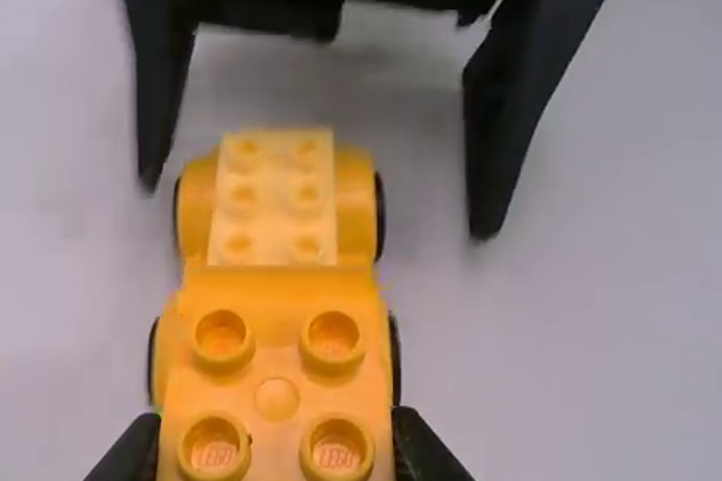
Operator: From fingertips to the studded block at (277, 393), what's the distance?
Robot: The fingertips are 1.3 cm from the studded block at (277, 393).
